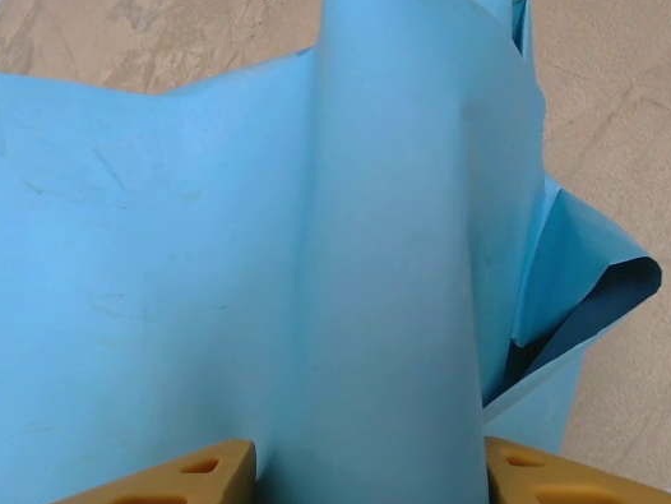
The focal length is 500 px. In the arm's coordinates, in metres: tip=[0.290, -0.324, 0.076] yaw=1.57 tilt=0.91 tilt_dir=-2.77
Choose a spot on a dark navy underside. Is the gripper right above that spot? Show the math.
Dark navy underside: at (604, 310)
Where the gripper would land: (360, 460)
Gap right in the image ~ 0.046 m
Gap up in the image ~ 0.028 m
Image right, in the arm's axes = (cos(yaw), sin(yaw)) = (cos(1.57), sin(1.57)) = (0.001, 1.000)
Image up, in the arm's axes = (-sin(yaw), cos(yaw)) = (-1.000, 0.001)
Move = gap right * image right + gap up * image up = 0.046 * (0.001, 1.000) + 0.028 * (-1.000, 0.001) = (-0.028, 0.046) m
New position = tip + move = (0.290, -0.324) + (-0.028, 0.046) = (0.262, -0.278) m
Length of the move = sqrt((-0.028)**2 + 0.046**2) = 0.054 m
Lined up (within 0.02 m)? 0.054 >= 0.02, so no
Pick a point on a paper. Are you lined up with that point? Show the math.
Paper: at (374, 231)
Where the gripper would land: (360, 460)
Gap right in the image ~ 0.013 m
Gap up in the image ~ 0.035 m
Image right, in the arm's axes = (cos(yaw), sin(yaw)) = (cos(1.57), sin(1.57)) = (0.001, 1.000)
Image up, in the arm's axes = (-sin(yaw), cos(yaw)) = (-1.000, 0.001)
Move = gap right * image right + gap up * image up = 0.013 * (0.001, 1.000) + 0.035 * (-1.000, 0.001) = (-0.035, 0.013) m
New position = tip + move = (0.290, -0.324) + (-0.035, 0.013) = (0.255, -0.311) m
Length of the move = sqrt((-0.035)**2 + 0.013**2) = 0.037 m
Lined up (within 0.02 m)? 0.037 >= 0.02, so no
